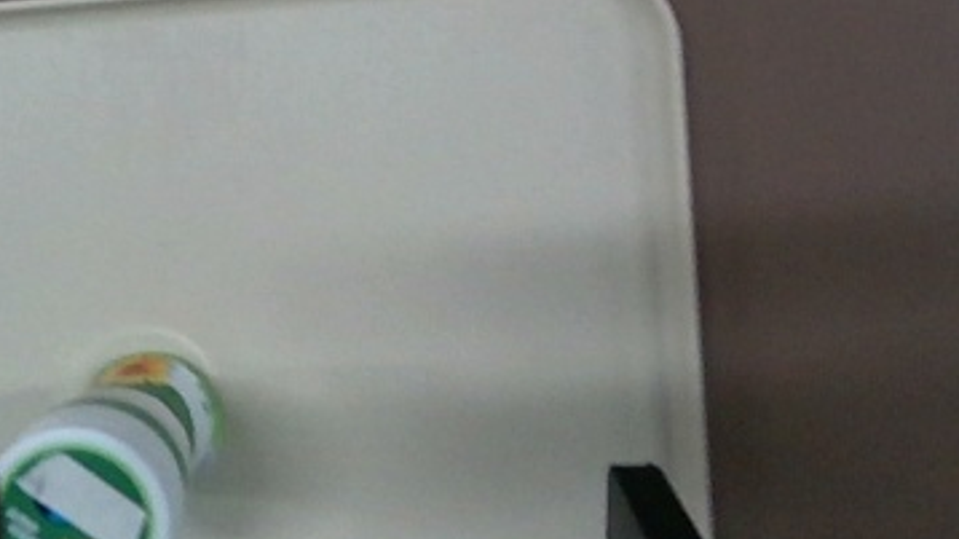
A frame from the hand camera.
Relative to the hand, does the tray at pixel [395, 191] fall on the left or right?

Right, that's it.

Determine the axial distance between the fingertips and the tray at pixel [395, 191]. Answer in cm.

21.0 cm forward.

